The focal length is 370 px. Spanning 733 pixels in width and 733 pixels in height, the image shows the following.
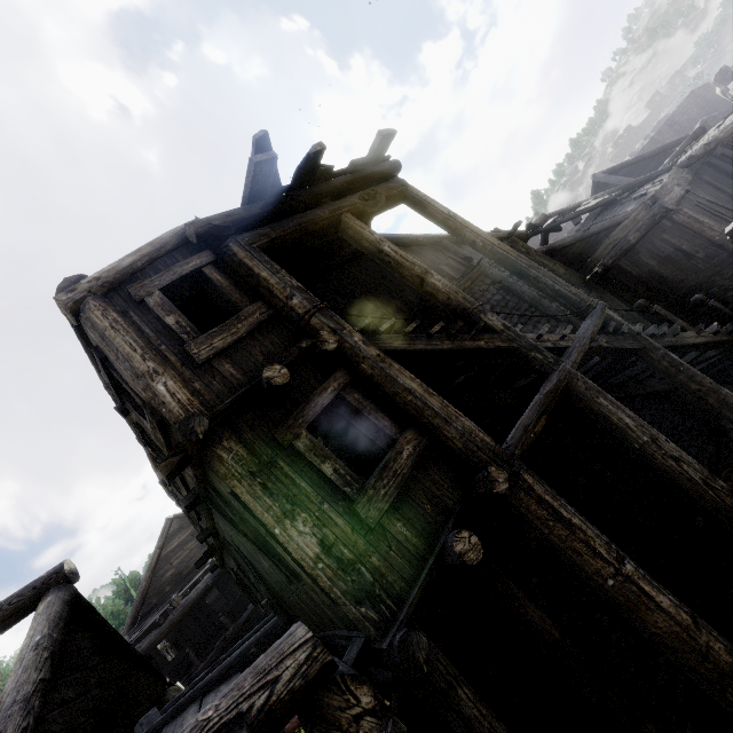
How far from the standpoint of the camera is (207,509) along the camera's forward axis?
19.4ft

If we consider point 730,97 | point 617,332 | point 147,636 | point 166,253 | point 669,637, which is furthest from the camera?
point 730,97

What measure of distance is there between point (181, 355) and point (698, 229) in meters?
15.3

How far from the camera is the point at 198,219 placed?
546cm

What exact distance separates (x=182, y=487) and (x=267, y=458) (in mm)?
3984

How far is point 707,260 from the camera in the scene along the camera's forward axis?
39.2 feet

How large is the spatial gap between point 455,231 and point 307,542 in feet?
22.7

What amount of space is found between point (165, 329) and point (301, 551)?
3272 mm

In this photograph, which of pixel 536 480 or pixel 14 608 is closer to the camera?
pixel 536 480

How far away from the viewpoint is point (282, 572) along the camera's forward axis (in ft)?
15.6

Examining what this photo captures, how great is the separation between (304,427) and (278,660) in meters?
2.19

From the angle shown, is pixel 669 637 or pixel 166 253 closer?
pixel 669 637

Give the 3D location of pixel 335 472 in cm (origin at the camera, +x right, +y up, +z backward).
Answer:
(-35, -119, -413)

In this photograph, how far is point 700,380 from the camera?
6746 mm

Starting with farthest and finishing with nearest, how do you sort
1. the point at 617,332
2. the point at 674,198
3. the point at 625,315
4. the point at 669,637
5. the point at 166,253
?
1. the point at 674,198
2. the point at 625,315
3. the point at 617,332
4. the point at 166,253
5. the point at 669,637

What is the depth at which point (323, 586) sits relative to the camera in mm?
3555

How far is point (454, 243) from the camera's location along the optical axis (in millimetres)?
11555

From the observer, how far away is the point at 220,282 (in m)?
5.39

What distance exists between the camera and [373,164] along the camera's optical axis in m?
7.80

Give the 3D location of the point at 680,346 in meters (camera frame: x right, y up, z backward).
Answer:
(6.34, 0.40, -7.39)

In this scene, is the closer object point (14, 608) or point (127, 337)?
point (127, 337)

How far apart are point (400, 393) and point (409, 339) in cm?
107

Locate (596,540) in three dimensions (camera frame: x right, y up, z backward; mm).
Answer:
(2646, -1999, -4223)
